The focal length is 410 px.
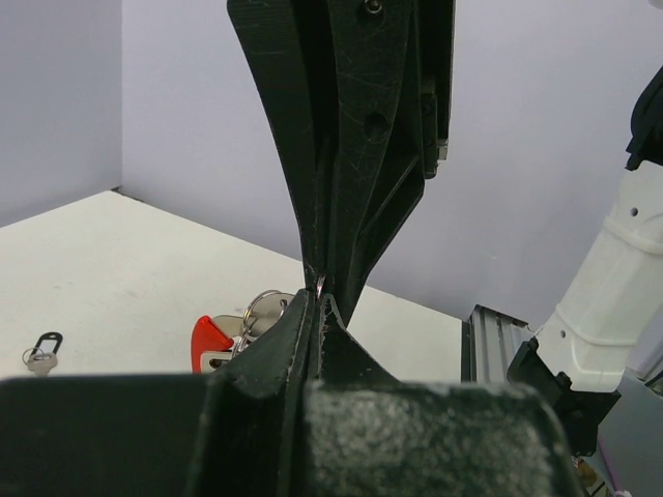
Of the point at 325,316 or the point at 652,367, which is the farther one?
the point at 652,367

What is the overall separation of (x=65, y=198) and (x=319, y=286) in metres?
0.743

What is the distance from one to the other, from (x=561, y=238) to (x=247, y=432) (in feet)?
2.303

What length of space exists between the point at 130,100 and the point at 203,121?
159mm

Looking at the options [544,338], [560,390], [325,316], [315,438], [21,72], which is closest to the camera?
[315,438]

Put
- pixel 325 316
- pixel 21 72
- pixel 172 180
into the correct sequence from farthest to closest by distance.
pixel 172 180
pixel 21 72
pixel 325 316

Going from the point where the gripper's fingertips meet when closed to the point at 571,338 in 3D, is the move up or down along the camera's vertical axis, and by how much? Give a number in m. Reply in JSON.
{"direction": "down", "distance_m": 0.058}

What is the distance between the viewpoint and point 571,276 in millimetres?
657

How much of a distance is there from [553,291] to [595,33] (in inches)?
15.06

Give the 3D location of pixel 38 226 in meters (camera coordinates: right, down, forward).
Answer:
(-0.452, -0.042, 0.626)

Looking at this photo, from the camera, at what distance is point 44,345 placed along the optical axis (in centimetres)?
43.7

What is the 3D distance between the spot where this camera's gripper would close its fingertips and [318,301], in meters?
0.018

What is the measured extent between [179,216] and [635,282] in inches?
29.86

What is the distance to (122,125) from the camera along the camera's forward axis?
0.787 meters

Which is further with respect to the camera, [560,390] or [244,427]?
[560,390]

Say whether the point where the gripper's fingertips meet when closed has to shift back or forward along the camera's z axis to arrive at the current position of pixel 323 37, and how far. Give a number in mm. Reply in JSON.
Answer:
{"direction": "back", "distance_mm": 18}

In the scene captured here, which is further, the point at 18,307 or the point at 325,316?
the point at 18,307

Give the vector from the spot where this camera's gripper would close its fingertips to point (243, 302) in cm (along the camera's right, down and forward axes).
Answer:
(-11.8, 5.4, 43.6)

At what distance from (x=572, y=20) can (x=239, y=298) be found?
1.914 feet

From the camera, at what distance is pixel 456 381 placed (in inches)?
21.52

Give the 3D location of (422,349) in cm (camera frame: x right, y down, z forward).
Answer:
(13.5, 14.0, 59.1)

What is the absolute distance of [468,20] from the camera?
21.87 inches

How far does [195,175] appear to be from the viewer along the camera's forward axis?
784 millimetres

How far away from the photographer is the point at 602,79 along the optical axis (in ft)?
1.771

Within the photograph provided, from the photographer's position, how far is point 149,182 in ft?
2.696

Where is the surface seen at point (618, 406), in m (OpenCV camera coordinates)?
(0.418, 0.221, 0.581)

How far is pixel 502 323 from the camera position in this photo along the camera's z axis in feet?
2.322
